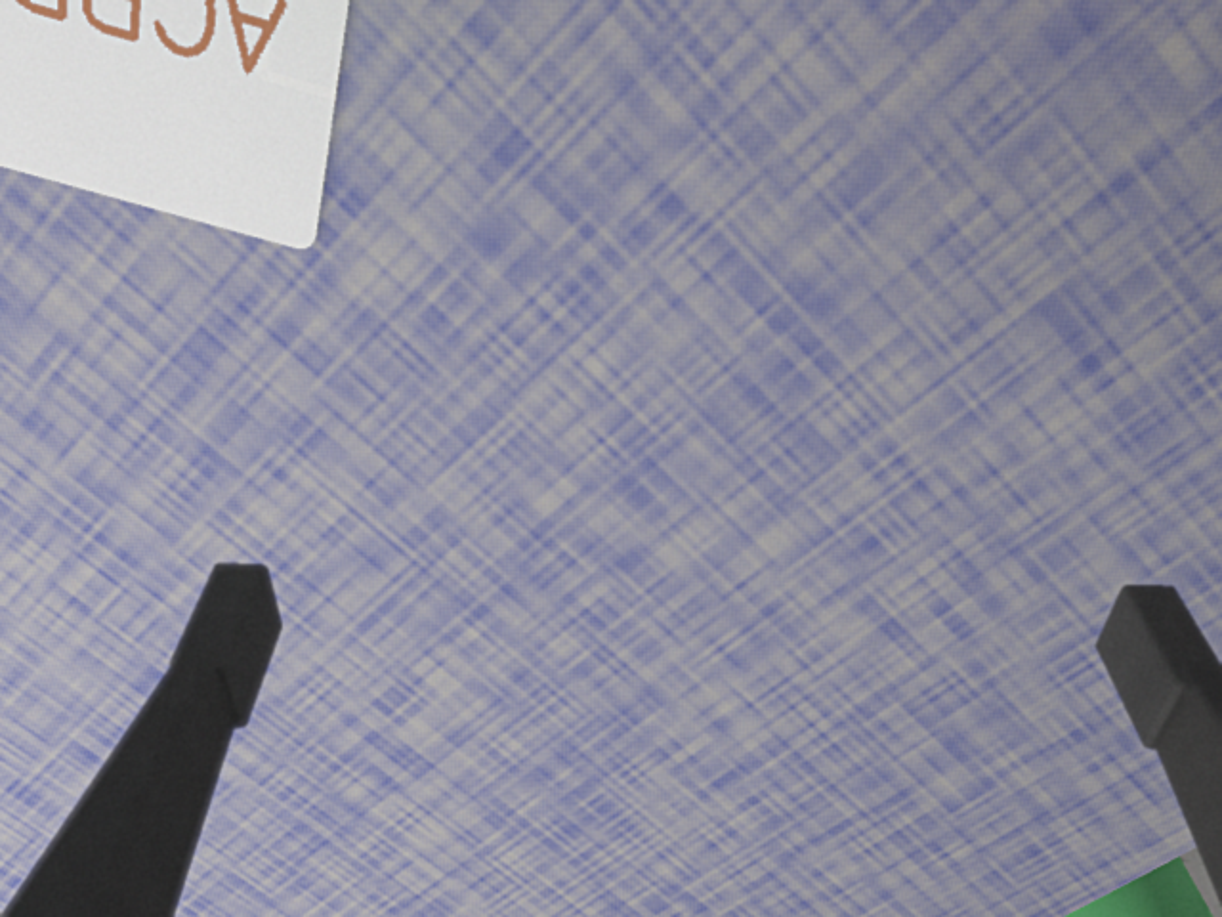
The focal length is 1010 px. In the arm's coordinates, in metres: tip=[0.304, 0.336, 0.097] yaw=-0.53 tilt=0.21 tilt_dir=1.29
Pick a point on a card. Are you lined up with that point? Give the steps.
Card: at (178, 104)
Spot straight below the gripper: (685, 338)
Gap right in the picture ≈ -0.091 m
Gap up in the picture ≈ 0.039 m
Picture right, in the arm's axes = (cos(yaw), sin(yaw)) = (cos(-0.53), sin(-0.53)) = (0.863, -0.506)
Picture up, in the arm's axes = (-sin(yaw), cos(yaw)) = (0.506, 0.863)
Move = gap right × picture right + gap up × picture up = -0.091 × (0.863, -0.506) + 0.039 × (0.506, 0.863) = (-0.059, 0.080) m
Target = tip + move = (0.304, 0.336) + (-0.059, 0.080) = (0.245, 0.416) m
Distance to move = √((-0.059)² + 0.080²) = 0.099 m
Lined up (within 0.02 m)? 0.099 ≥ 0.02, so no
